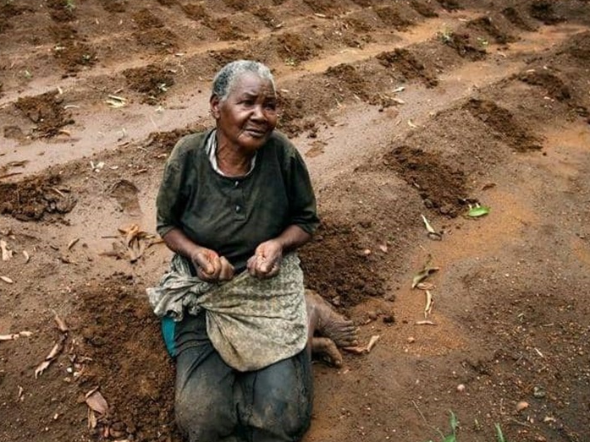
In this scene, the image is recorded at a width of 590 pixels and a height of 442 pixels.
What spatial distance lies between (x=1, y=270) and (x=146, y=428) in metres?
1.34

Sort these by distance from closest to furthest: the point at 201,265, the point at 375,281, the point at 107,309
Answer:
the point at 201,265 → the point at 107,309 → the point at 375,281

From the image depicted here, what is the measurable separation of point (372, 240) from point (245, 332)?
161cm

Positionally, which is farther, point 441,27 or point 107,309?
point 441,27

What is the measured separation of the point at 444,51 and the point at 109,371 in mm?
5766

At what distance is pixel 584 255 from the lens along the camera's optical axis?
149 inches

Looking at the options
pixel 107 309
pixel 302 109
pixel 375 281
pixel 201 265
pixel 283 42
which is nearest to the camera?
pixel 201 265

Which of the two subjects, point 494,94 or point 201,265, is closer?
point 201,265

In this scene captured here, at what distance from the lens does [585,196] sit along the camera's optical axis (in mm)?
4411

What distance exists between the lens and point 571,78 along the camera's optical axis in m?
6.09

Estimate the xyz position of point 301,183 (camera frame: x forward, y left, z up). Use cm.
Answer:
(241, -3, 17)

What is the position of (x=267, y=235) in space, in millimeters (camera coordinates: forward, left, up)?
(2401, 126, -64)

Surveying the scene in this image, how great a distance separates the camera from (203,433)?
2.25m

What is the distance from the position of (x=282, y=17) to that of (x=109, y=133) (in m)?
3.57

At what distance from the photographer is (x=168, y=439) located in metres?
2.43

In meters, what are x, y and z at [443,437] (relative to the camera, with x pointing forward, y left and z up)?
(2.53, -0.67, -0.98)

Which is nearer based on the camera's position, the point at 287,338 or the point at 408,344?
the point at 287,338

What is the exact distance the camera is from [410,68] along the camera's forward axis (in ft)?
20.7

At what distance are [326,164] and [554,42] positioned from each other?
4.67 m

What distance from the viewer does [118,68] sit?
5839mm

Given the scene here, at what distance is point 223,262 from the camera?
220 centimetres

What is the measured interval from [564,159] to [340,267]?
2.64 m

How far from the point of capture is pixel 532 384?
2834 millimetres
